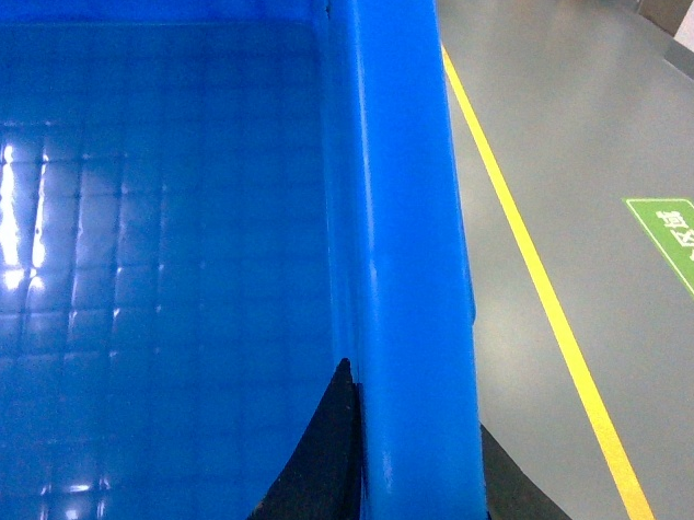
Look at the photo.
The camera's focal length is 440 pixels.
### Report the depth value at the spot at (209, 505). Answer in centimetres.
Somewhere near 20.4 centimetres.

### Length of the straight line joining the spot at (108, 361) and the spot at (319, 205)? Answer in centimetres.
About 13.1 centimetres.

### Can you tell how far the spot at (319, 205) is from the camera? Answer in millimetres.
It's about 243 millimetres away.

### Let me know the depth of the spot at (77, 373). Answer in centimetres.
About 21.3 centimetres from the camera.

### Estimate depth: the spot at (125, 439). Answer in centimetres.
Looks like 20.4 centimetres.

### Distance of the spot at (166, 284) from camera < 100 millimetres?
No

